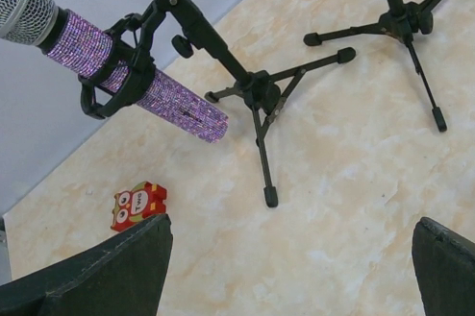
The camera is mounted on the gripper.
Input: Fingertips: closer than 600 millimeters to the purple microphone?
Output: yes
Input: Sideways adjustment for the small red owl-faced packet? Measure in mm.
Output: 181 millimeters to the left to line up with the small red owl-faced packet.
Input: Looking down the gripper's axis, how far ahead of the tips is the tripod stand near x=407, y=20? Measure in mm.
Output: Still 300 millimeters.
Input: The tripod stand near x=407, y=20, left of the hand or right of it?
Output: I'm going with right.
